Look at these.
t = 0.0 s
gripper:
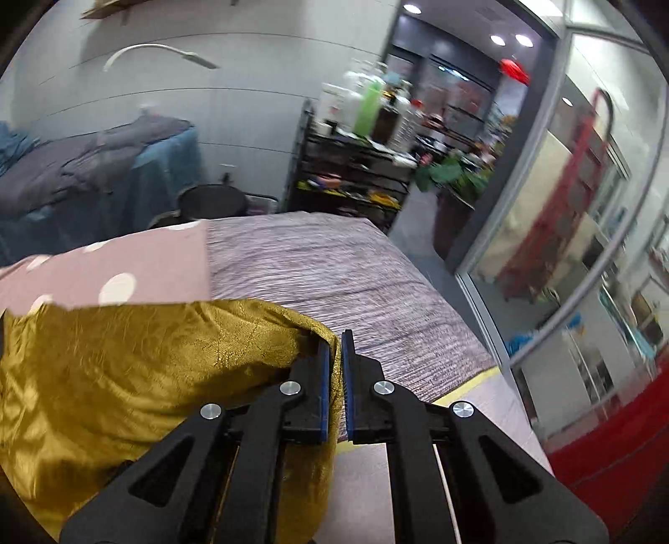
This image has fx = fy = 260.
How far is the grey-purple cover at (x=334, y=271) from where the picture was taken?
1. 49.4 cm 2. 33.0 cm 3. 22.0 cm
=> 2.
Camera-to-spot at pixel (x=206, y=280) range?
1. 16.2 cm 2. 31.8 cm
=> 2.
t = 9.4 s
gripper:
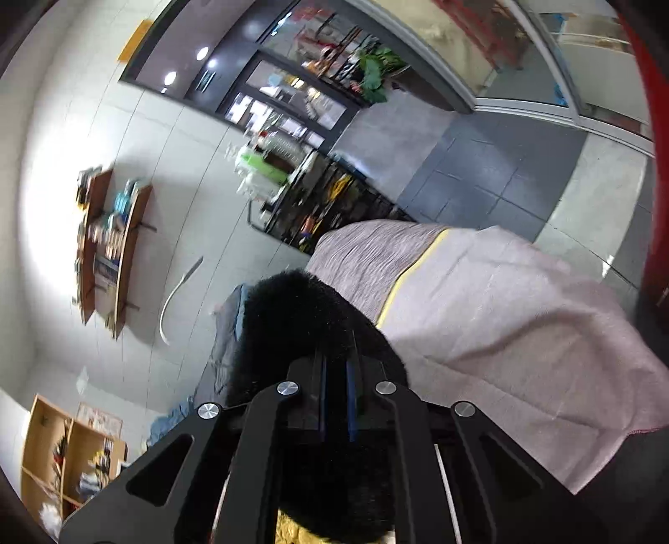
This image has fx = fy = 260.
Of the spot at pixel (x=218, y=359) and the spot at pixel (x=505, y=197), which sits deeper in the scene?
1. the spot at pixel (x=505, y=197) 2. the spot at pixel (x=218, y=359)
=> 2.
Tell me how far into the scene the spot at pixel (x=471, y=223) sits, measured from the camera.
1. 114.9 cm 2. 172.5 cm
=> 1.
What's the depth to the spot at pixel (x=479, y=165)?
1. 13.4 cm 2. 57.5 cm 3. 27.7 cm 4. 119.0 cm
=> 4.
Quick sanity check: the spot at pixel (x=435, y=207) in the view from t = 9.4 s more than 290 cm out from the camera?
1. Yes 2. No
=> 2.
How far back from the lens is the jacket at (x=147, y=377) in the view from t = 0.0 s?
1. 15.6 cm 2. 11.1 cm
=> 1.
